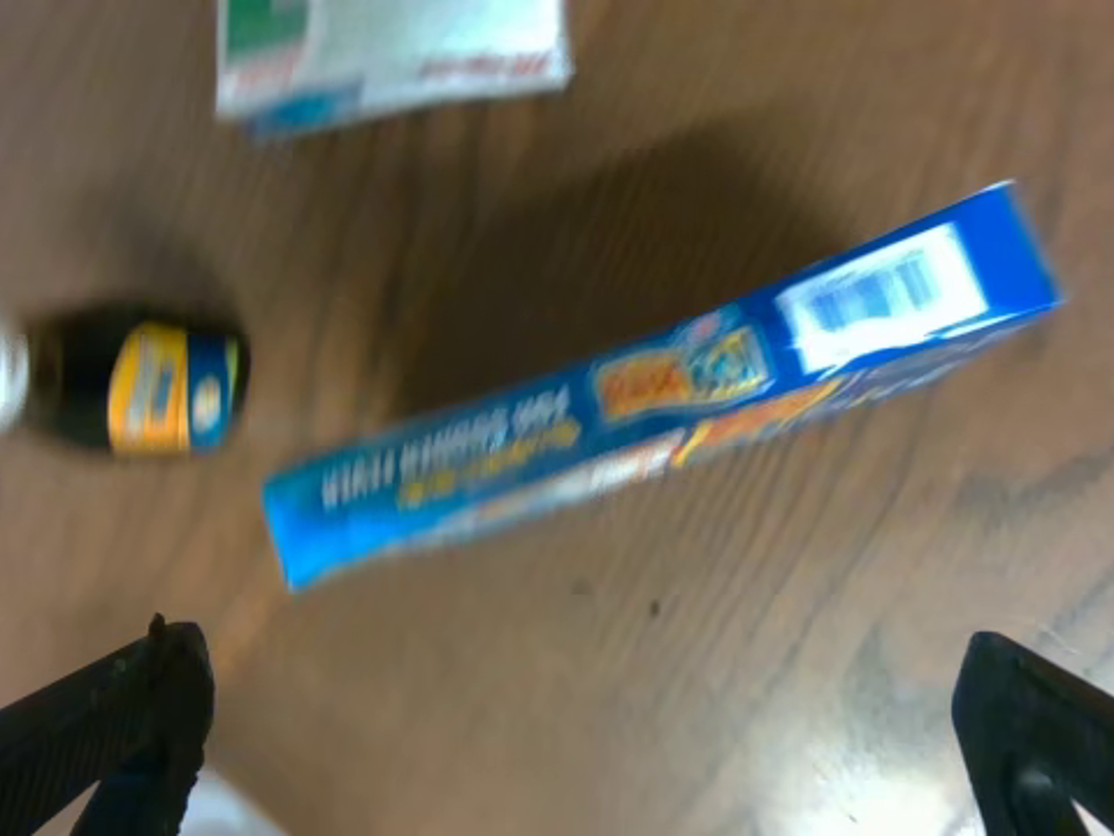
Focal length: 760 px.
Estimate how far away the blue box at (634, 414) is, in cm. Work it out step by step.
Physical size ≈ 16.5 cm
Edges: (281, 556), (1037, 253)
Size in pixels = √((1037 − 281)² + (556 − 253)²) = 814 px
Distance = focal length × physical size ÷ size in pixels = 760 × 16.5 ÷ 814 = 15.4 cm
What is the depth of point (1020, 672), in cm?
8.3
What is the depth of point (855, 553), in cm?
24.0
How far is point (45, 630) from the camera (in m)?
0.30
